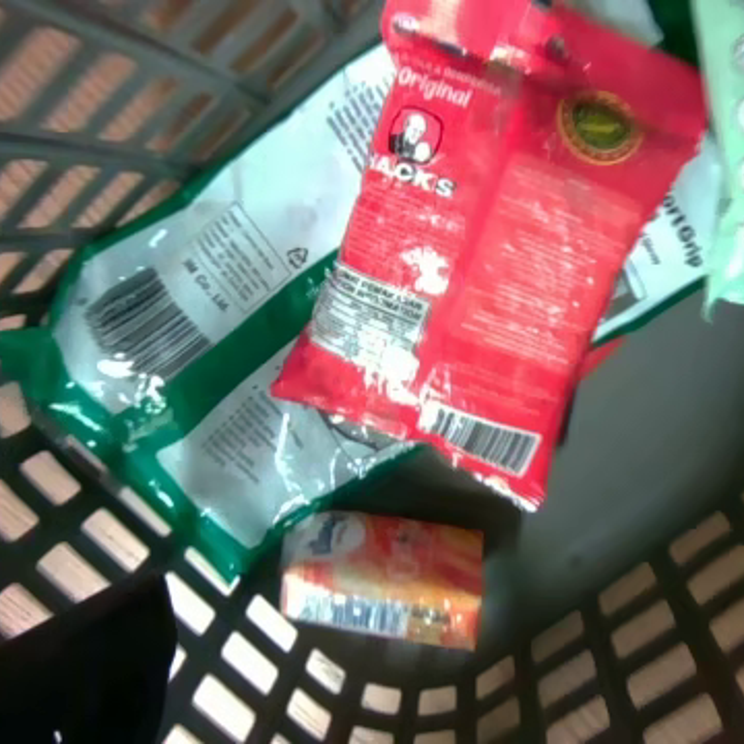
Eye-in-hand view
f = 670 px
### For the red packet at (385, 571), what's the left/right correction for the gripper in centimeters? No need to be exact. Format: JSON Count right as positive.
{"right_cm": -3}

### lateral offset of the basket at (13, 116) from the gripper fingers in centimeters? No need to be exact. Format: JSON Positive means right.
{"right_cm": -11}

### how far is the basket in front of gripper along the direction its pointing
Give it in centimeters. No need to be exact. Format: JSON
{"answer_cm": 10}

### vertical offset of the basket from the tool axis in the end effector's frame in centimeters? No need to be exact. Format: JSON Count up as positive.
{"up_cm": 6}

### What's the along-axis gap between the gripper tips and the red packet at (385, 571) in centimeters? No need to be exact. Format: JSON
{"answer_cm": 12}

